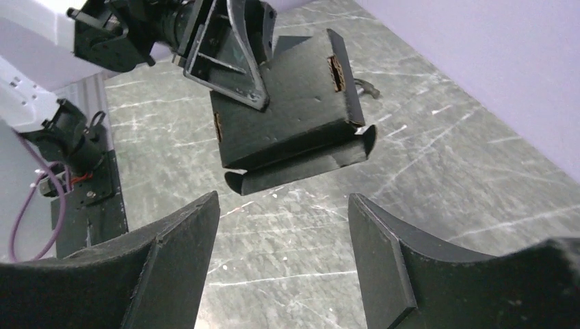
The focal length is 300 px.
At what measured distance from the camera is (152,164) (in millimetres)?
589

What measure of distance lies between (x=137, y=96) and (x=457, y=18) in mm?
715

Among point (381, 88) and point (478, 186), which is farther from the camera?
point (381, 88)

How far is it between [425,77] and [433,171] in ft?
0.792

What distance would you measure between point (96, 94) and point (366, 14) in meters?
0.717

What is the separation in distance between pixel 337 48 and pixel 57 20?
0.285 m

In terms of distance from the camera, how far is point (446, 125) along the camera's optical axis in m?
0.572

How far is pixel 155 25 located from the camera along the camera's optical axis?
317 mm

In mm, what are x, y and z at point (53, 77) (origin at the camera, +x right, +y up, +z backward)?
(-594, 209, -722)

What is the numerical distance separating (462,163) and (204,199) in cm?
51.7

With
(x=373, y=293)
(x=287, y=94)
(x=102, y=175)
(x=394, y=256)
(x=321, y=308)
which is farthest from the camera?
(x=102, y=175)

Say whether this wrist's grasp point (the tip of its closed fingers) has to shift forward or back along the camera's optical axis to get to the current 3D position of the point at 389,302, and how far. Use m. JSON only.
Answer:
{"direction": "back", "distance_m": 0.063}

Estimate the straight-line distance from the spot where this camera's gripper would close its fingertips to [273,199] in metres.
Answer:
0.377

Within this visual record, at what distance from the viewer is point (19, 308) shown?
45 millimetres

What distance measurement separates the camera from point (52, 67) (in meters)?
0.701

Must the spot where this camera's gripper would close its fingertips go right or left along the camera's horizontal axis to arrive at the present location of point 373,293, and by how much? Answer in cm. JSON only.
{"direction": "right", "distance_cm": 3.3}

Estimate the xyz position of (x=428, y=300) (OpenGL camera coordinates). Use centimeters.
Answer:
(2.8, -2.9, -6.1)

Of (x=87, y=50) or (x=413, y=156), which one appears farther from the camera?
(x=413, y=156)

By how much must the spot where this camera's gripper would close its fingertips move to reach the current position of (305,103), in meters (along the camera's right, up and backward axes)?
(0.014, 0.066, -0.085)

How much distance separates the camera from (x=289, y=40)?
2.362ft

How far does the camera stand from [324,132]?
0.230m

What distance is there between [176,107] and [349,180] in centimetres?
42.3

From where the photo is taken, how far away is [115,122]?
66.4 centimetres

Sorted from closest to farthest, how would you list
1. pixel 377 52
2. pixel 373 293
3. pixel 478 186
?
pixel 373 293 < pixel 478 186 < pixel 377 52

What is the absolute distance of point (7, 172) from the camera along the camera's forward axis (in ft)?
1.996

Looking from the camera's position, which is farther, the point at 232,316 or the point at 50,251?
the point at 50,251

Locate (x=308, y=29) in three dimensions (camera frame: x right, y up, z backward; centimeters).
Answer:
(3.4, 35.2, -78.0)
